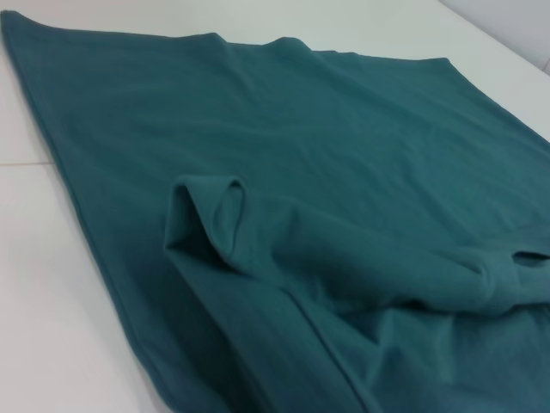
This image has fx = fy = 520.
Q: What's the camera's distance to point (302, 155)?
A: Approx. 40.0 cm
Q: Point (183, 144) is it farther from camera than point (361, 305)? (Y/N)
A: Y
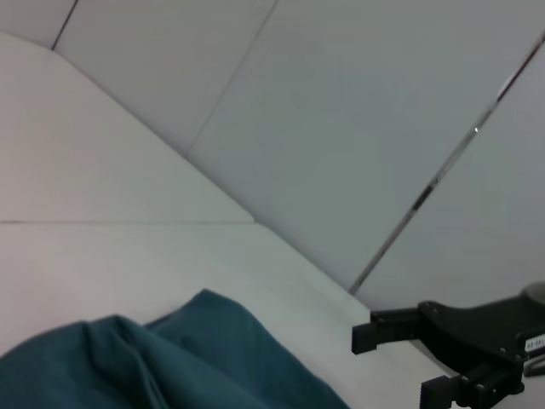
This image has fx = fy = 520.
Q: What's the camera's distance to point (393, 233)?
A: Approx. 78.5 cm
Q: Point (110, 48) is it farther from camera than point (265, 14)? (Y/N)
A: Y
